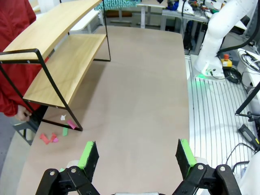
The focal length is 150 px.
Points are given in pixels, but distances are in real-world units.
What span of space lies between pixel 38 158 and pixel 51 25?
0.466m

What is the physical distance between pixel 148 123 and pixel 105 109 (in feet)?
0.584

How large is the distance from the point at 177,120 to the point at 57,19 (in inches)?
21.51

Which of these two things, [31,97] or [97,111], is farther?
[97,111]

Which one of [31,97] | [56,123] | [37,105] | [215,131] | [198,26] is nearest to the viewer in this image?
[31,97]

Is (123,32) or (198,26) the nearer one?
(123,32)

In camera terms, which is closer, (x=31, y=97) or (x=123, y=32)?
(x=31, y=97)

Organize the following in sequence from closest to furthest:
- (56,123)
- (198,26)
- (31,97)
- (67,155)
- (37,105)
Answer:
(31,97), (67,155), (56,123), (37,105), (198,26)

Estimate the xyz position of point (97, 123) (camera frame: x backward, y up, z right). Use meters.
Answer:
(-0.541, -0.091, -0.132)

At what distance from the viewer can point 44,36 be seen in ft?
0.993

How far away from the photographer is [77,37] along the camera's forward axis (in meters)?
0.615

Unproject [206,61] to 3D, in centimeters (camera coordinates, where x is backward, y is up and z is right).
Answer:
(-81.9, 23.9, 46.1)

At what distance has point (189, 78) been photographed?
875 mm

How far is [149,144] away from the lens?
495 millimetres

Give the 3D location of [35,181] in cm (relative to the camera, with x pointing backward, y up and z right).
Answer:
(-39.3, -29.7, -35.2)

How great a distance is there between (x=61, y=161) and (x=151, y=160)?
0.317m

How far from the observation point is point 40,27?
344mm

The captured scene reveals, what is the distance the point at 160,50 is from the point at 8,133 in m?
1.973

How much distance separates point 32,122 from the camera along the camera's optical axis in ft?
3.568

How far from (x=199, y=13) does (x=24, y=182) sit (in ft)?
7.825

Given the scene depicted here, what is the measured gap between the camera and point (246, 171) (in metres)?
0.295

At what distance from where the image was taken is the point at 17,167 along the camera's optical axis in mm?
1196

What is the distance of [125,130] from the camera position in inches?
20.76
